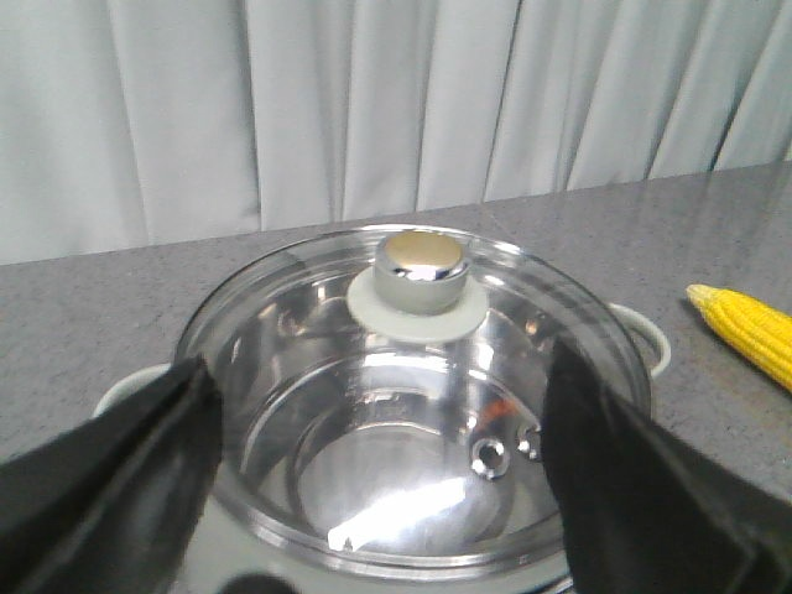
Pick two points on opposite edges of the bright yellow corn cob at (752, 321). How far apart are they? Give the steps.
True span ≈ 4.6 cm
Edges: (733, 347), (765, 305)
Span in the image = √((765 − 733)² + (347 − 305)²) = 53 px
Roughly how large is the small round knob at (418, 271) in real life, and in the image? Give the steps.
True span ≈ 4.2 cm
Edges: (375, 265), (466, 278)
Span in the image = √((466 − 375)² + (278 − 265)²) = 92 px
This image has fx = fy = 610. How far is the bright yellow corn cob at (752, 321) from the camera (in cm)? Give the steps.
Depth = focal length × true span / span in the image = 610 × 4.6 / 53 = 52.9 cm
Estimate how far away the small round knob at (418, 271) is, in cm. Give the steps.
Depth = focal length × true span / span in the image = 610 × 4.2 / 92 = 27.8 cm
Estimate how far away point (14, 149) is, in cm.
54.7
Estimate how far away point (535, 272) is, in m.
0.381
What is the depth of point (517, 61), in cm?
68.3
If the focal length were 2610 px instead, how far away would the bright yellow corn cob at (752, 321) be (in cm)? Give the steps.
Depth = focal length × true span / span in the image = 2610 × 4.6 / 53 = 226.5 cm
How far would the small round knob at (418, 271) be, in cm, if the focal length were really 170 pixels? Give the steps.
Depth = focal length × true span / span in the image = 170 × 4.2 / 92 = 7.8 cm
